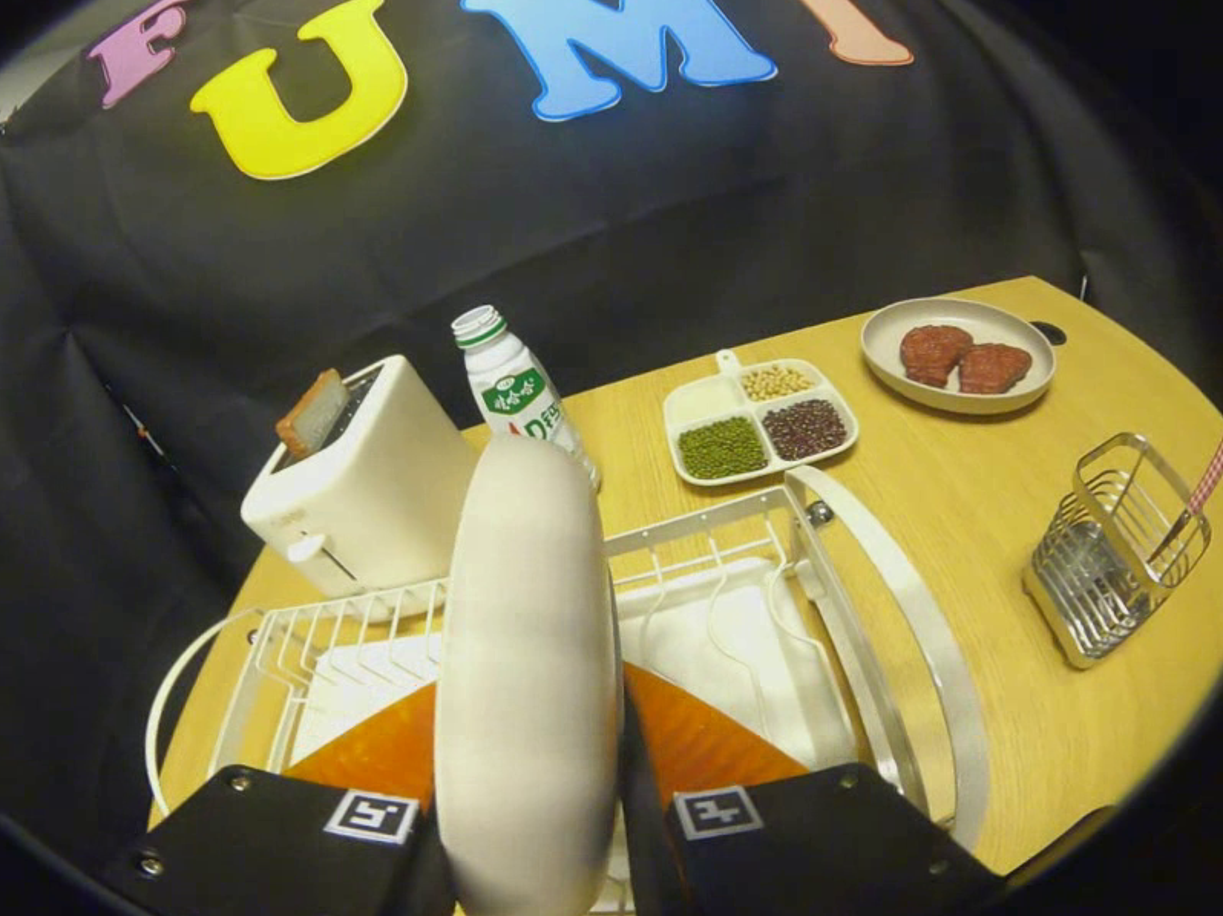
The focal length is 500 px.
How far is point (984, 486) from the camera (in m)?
0.27
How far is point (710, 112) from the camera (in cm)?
45.7
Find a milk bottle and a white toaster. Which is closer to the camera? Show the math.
Milk bottle: pixel (515, 389), depth: about 34.9 cm
White toaster: pixel (363, 490), depth: about 31.2 cm
Depths: 31.2 < 34.9
Closer: white toaster
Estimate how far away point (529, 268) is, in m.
0.60
